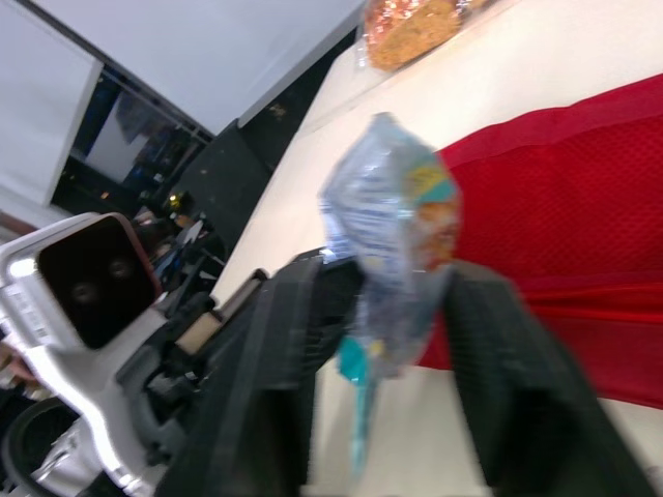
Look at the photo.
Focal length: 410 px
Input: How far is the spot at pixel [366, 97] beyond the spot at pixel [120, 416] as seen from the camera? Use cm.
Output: 42.0 cm
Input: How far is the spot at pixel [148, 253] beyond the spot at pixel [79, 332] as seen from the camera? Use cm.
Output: 5.5 cm
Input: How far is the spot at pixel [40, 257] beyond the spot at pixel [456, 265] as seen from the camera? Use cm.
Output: 6.0 cm
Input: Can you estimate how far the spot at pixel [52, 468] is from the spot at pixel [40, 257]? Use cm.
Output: 10.9 cm
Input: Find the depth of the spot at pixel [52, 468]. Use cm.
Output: 18.6 cm
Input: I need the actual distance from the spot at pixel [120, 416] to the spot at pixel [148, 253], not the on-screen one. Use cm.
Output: 9.1 cm
